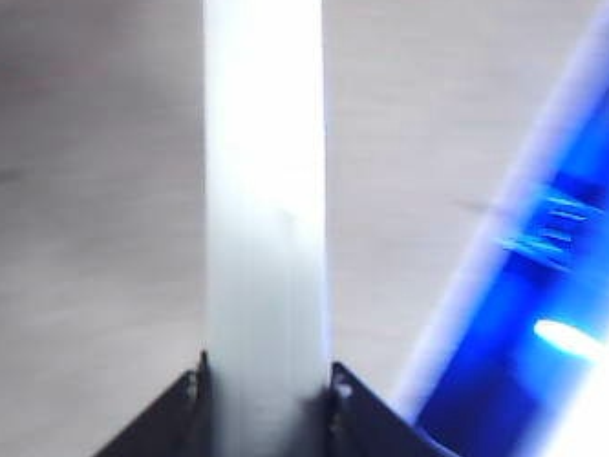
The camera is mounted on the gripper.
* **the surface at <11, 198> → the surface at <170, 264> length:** 0.057 metres.
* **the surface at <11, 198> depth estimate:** 0.269 metres.
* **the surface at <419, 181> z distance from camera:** 0.268 metres.
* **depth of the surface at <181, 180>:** 0.269 metres.
